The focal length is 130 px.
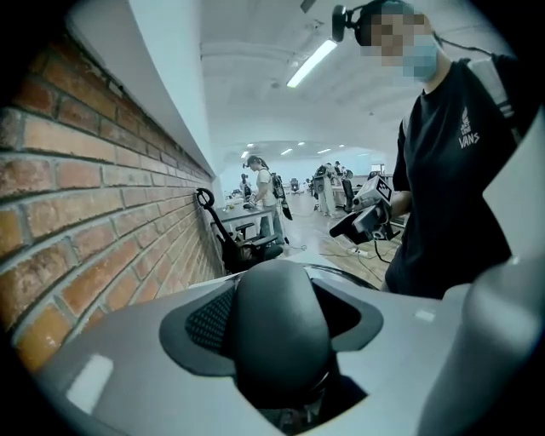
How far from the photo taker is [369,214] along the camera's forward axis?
245mm

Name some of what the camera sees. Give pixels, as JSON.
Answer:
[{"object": "black lid handle", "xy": [277, 328]}]

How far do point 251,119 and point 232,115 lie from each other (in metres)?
0.432

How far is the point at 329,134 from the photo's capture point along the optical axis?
10.162 feet

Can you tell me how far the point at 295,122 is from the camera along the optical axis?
275.4 cm

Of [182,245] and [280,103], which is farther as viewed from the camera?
[280,103]

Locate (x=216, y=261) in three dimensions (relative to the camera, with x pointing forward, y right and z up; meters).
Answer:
(1.242, -0.569, -0.451)

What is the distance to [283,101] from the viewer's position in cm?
245.1

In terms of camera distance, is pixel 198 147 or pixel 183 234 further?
pixel 198 147

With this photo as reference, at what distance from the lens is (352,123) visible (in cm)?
299.0

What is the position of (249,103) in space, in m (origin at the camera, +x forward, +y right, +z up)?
(2.313, -0.487, 2.609)

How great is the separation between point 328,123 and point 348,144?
3.269 feet

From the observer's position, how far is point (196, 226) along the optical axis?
2.829ft

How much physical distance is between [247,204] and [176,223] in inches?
63.65

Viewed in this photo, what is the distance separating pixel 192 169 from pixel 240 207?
1229 millimetres

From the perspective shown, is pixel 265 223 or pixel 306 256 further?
pixel 265 223

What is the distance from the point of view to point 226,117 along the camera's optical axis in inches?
91.04

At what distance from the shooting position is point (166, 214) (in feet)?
1.467
